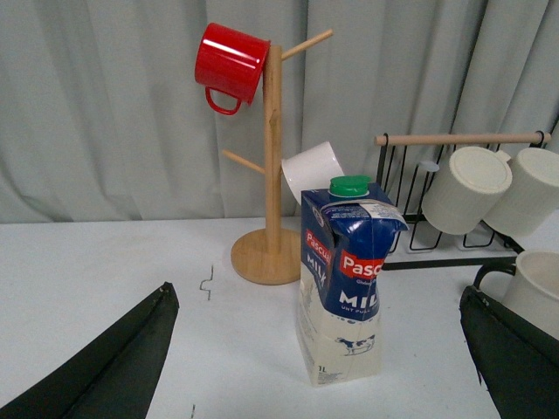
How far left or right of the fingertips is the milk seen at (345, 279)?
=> It's 1.6 in right.
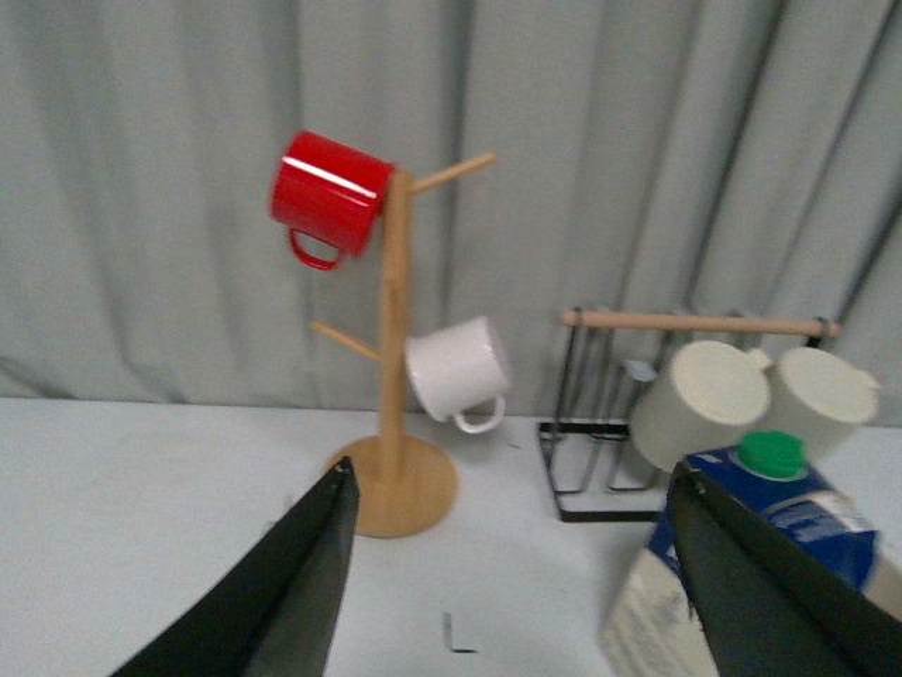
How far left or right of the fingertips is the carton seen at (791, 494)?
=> It's 6.0 in right.
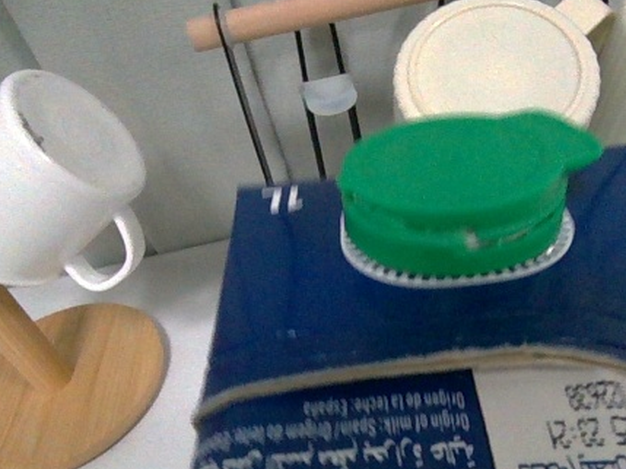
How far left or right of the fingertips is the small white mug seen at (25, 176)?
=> It's 5.5 in left.
